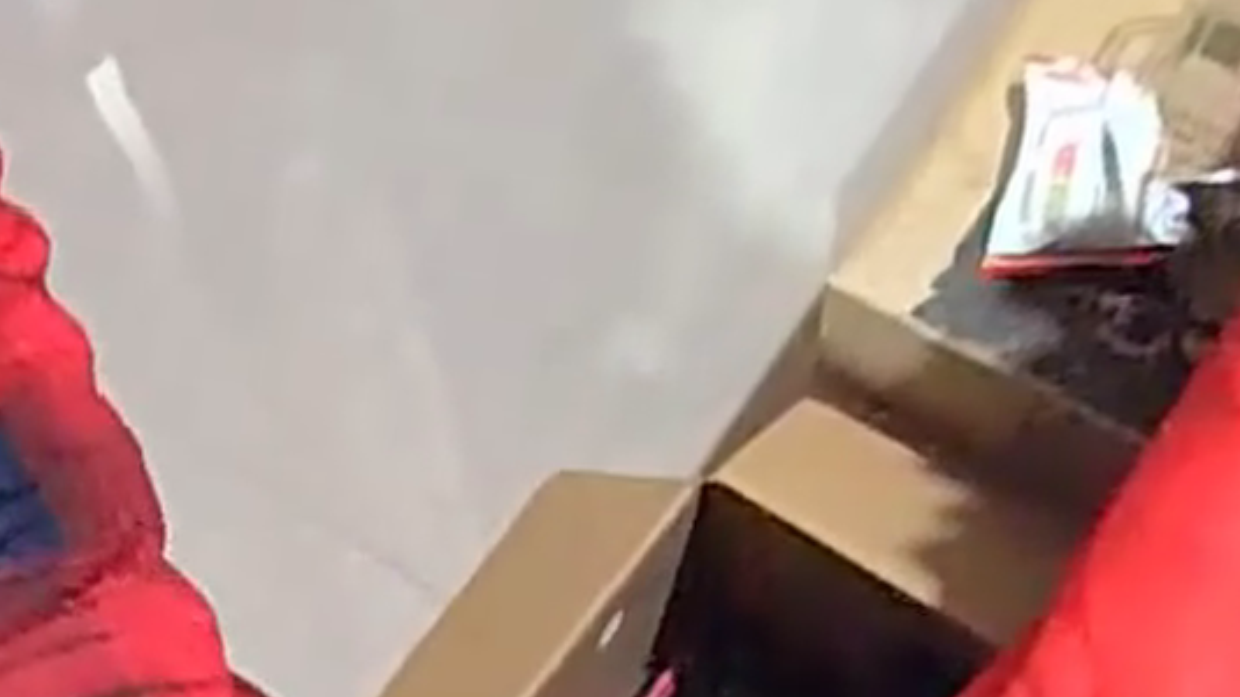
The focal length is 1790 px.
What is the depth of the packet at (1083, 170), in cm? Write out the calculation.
Opposite edges: (1075, 60), (1075, 271)
Physical size ≈ 9.1 cm
Size in pixels = 271 - 60 = 211 px
Distance from the camera = focal length × physical size / size in pixels = 1790 × 9.1 / 211 = 77.2 cm
